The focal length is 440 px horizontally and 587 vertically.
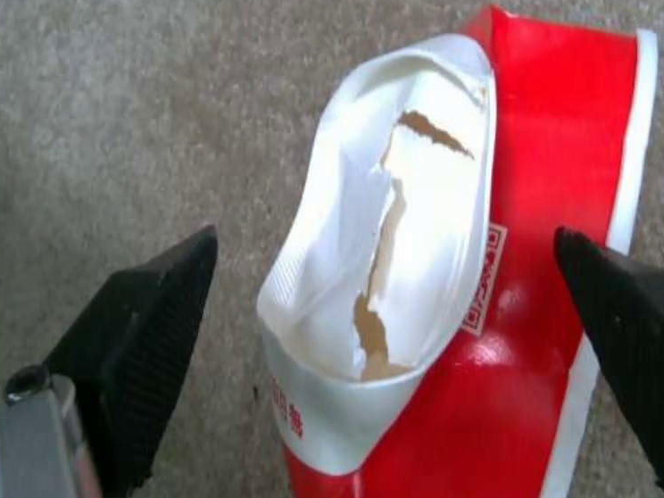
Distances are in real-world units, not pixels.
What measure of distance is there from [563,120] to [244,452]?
140 millimetres

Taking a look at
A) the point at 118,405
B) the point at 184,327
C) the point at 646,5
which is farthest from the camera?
the point at 646,5

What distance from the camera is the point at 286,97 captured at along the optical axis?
7.44 inches

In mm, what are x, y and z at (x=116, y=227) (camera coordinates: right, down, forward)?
(-96, -7, 196)

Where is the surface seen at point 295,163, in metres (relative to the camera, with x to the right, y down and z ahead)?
(-0.015, -0.027, 0.182)

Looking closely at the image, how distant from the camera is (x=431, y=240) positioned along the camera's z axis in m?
0.116

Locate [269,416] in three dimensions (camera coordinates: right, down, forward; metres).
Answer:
(-0.024, 0.047, 0.165)

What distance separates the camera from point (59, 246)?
0.201 m

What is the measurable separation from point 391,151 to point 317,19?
0.093m

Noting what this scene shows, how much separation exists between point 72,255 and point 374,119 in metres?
0.150

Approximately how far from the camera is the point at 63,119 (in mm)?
215

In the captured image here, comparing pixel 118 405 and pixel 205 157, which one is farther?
pixel 205 157

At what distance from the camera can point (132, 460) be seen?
0.288 feet

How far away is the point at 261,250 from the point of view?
179 millimetres

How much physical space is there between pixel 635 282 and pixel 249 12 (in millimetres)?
175

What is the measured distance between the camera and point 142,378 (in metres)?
0.090

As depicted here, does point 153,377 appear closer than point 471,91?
Yes

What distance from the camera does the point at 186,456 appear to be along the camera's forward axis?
16.9 centimetres

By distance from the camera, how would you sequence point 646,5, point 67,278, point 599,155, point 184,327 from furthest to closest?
point 67,278 → point 646,5 → point 599,155 → point 184,327

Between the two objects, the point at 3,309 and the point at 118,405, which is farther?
the point at 3,309

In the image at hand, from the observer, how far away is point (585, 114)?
0.133m

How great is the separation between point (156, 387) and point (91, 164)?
0.143m

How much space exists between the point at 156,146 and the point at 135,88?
0.028 m
